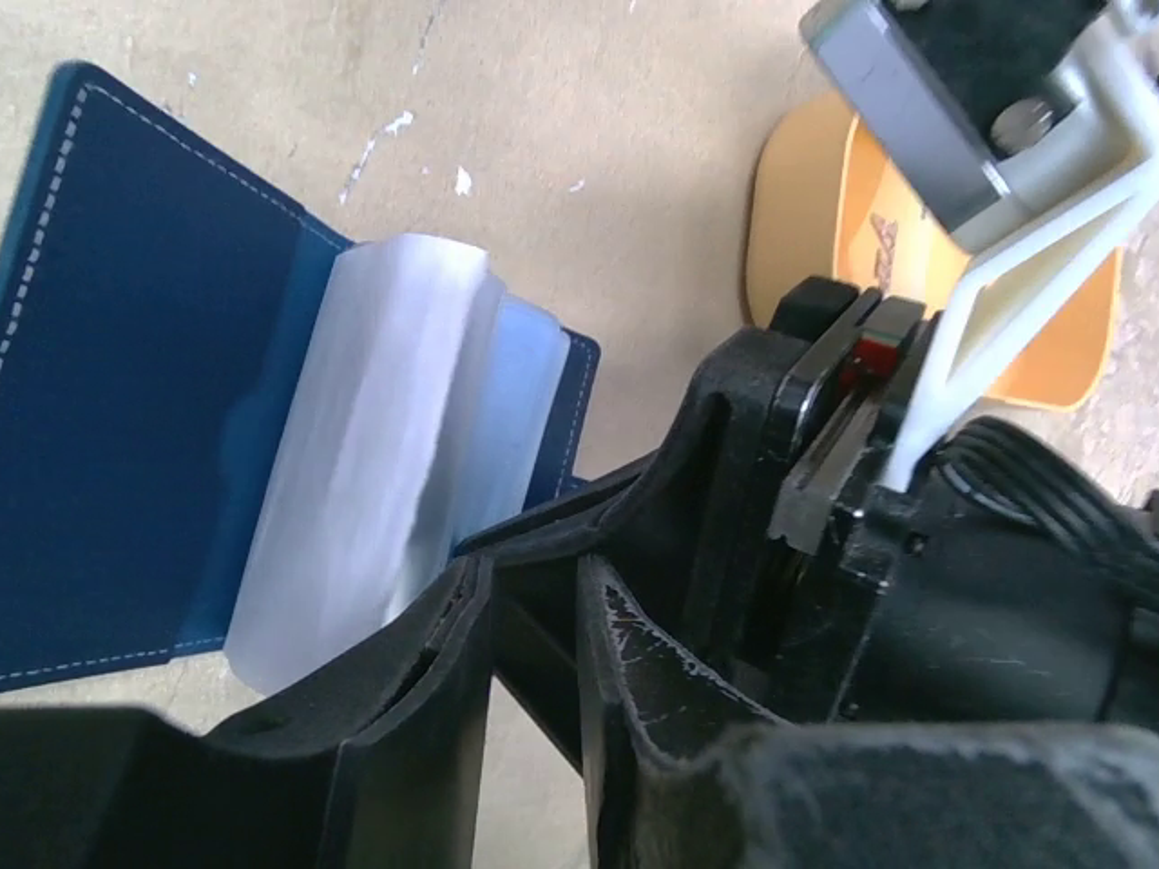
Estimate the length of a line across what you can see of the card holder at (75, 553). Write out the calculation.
Real size: about 12.3 cm
Edge pixels: (34, 683), (206, 144)
Size in the image = sqrt((206 - 34)^2 + (683 - 144)^2) = 566 px
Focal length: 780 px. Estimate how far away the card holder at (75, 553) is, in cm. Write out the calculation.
Depth = focal length * real size / size in the image = 780 * 12.3 / 566 = 17.0 cm
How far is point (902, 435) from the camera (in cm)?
10.7
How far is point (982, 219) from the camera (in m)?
0.098
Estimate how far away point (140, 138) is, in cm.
16.4
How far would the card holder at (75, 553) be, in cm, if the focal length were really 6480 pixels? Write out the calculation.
Depth = focal length * real size / size in the image = 6480 * 12.3 / 566 = 140.8 cm
